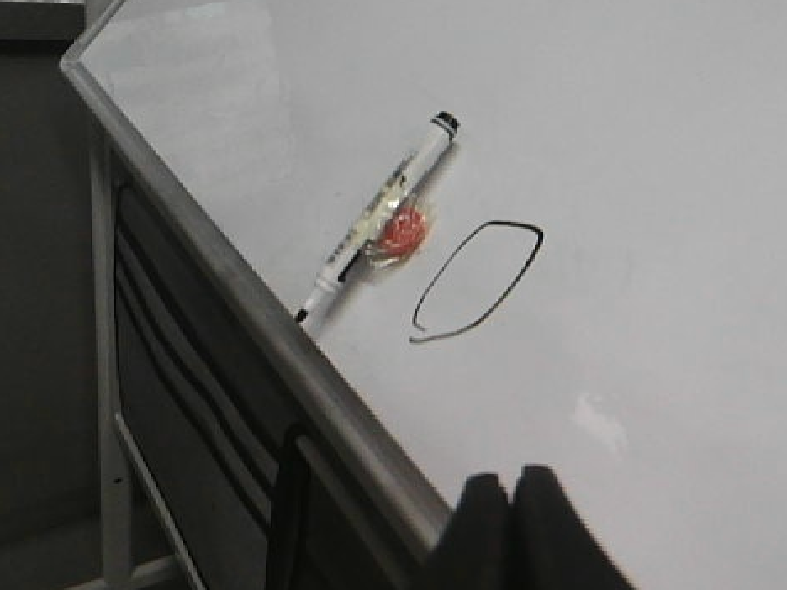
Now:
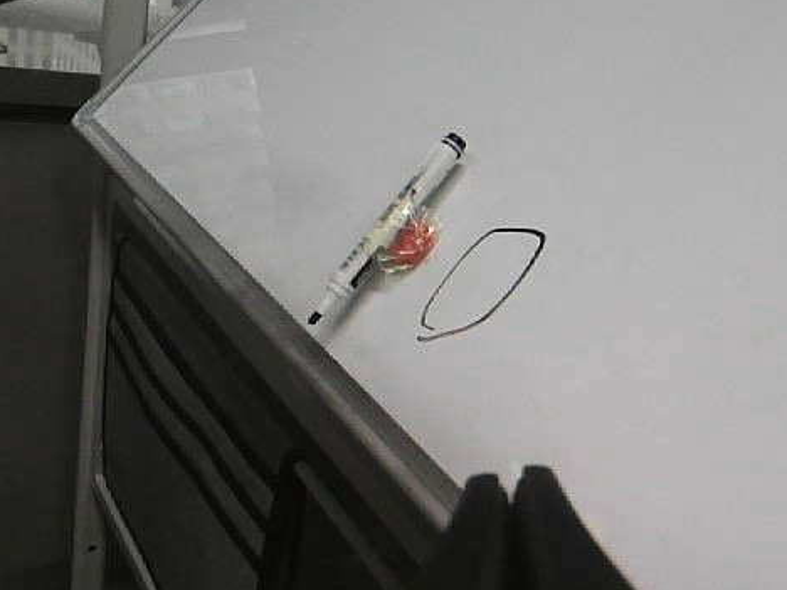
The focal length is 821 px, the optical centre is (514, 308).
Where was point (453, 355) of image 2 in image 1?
[445, 362]
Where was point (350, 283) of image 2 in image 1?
[337, 278]
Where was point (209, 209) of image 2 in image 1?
[198, 174]
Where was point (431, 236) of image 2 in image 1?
[423, 225]
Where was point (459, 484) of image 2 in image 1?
[452, 500]
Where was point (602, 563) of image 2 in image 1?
on the gripper
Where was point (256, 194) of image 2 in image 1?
[245, 160]
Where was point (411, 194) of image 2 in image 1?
[400, 181]
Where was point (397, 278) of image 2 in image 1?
[388, 270]
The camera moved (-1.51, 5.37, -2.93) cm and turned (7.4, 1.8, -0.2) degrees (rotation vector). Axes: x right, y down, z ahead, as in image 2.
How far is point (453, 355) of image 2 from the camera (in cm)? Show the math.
In image 1: (445, 362)
Lens distortion: small
Without the rotation = (445, 362) rotated by (-7.4, -1.8, 0.2) degrees = (417, 470)
Parallax in y = 470 − 355 = 115 px
Pixels from centre = 470 − 308 = 162 px
Depth = (focal length × move down − pixels from centre × move ahead) ÷ parallax = (821 × 5.37 − 162 × (-2.93)) ÷ 115 = (4408.77 − (-474.66)) ÷ 115 = 4883.43 ÷ 115 = 42.5 cm
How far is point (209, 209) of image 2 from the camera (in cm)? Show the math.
In image 1: (198, 174)
Lens distortion: small
Without the rotation = (198, 174) rotated by (-7.4, -1.8, 0.2) degrees = (173, 279)
Parallax in y = 279 − 209 = 70 px
Pixels from centre = 279 − 308 = -29 px
Depth = (focal length × move down − pixels from centre × move ahead) ÷ parallax = (821 × 5.37 − (-29) × (-2.93)) ÷ 70 = (4408.77 − 84.97) ÷ 70 = 4323.8 ÷ 70 = 61.8 cm
